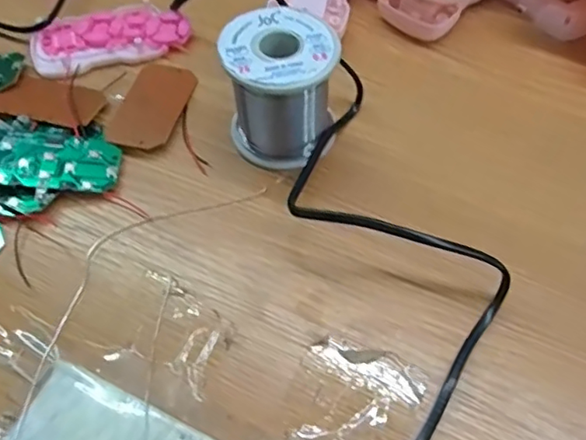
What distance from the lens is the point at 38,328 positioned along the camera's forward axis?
0.280 metres

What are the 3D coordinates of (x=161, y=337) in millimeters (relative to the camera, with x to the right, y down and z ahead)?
(-64, 58, 275)

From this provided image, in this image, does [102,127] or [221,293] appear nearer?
[221,293]

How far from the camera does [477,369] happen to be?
26.3 centimetres

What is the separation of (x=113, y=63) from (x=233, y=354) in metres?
0.222

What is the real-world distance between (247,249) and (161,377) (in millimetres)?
80

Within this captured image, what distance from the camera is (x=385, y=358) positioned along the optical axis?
26.6 centimetres

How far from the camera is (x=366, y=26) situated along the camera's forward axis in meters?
0.394

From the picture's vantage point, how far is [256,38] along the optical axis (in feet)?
0.996

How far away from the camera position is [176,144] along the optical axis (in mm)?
344

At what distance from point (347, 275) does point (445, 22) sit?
0.205m

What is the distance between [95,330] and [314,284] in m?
0.111

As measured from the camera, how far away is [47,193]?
317mm

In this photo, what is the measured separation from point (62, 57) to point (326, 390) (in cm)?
27.9

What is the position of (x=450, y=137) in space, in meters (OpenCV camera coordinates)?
(0.099, -0.052, 0.353)

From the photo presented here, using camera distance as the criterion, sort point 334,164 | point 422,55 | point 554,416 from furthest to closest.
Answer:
point 422,55 → point 334,164 → point 554,416

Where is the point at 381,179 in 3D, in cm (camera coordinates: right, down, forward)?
(5.2, -2.3, 33.3)

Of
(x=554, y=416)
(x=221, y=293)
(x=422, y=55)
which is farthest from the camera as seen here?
(x=422, y=55)

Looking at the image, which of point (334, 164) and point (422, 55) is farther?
point (422, 55)

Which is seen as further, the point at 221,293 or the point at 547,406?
the point at 221,293

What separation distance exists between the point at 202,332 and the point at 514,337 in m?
0.155

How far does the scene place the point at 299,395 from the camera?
0.257 metres

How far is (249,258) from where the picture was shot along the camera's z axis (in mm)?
301
